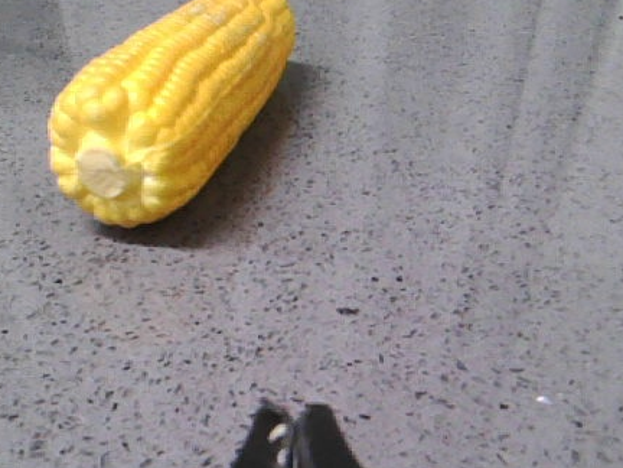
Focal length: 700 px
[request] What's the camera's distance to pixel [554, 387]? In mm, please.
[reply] 183mm.
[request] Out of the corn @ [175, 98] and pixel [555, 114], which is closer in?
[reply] The corn @ [175, 98].
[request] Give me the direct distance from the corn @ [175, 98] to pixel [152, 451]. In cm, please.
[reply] 10.2cm.
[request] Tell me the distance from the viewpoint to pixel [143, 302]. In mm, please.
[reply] 201mm.
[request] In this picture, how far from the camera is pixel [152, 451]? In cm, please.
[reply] 16.0cm.
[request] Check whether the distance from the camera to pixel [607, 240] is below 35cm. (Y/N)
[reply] Y.
